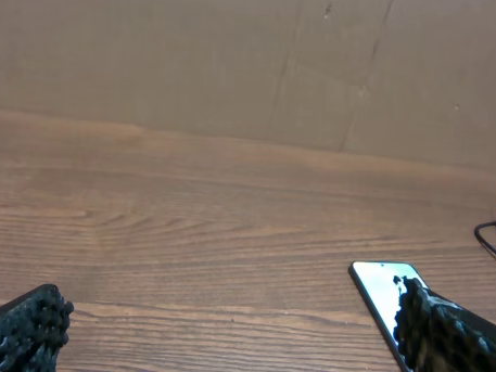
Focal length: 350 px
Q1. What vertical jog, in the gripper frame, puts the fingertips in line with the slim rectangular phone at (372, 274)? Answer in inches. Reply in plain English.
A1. In the gripper frame, the vertical correction needed to align with the slim rectangular phone at (372, 274) is 7.1 inches down.

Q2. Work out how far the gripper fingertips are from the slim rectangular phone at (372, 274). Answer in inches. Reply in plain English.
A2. From the end effector fingertips to the slim rectangular phone at (372, 274) it is 12.3 inches.

